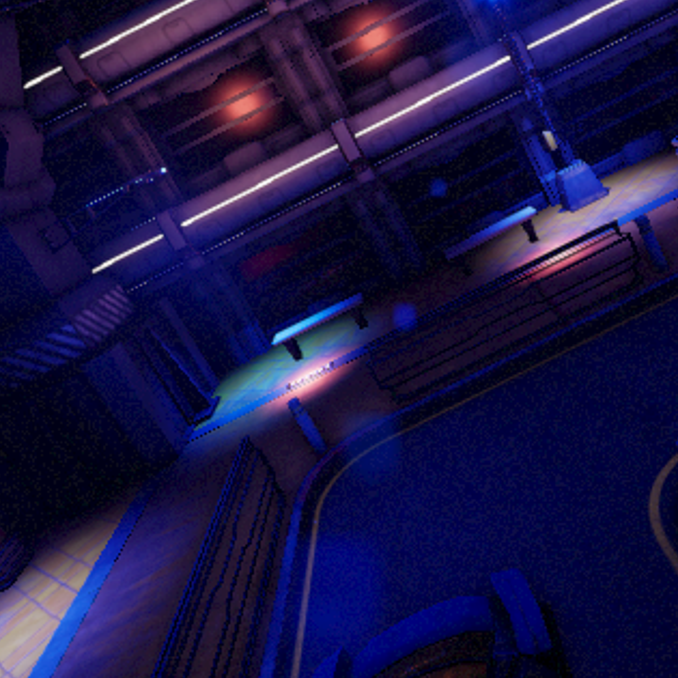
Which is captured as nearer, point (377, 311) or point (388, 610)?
point (388, 610)

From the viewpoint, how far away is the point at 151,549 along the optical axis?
1270 cm

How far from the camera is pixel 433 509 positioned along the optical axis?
9.56 meters

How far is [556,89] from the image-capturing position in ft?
56.7

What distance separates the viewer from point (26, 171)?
1617 cm

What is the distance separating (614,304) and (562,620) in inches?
242

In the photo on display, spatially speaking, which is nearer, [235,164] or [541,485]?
[541,485]

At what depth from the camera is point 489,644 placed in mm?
5135

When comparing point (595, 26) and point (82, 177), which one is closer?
point (595, 26)

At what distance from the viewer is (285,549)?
10.3m

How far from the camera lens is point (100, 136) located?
18330 millimetres

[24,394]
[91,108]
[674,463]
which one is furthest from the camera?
[91,108]

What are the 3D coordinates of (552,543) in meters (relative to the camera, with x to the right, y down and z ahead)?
(2.40, 2.22, 7.77)

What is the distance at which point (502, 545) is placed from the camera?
8.19 meters

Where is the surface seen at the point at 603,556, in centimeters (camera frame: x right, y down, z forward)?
(276, 220, 719)

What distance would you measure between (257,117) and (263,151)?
0.97 metres

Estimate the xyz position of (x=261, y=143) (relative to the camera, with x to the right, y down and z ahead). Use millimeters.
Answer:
(-2020, -5339, 18363)

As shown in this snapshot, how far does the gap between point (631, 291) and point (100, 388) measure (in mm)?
10986

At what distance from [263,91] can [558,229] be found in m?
8.62

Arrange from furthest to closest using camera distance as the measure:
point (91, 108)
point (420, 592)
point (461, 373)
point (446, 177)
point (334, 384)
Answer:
point (446, 177) > point (91, 108) > point (334, 384) > point (461, 373) > point (420, 592)

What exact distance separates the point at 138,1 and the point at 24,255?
7.05m

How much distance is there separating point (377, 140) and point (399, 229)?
2.67 meters

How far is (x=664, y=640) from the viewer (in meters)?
6.04
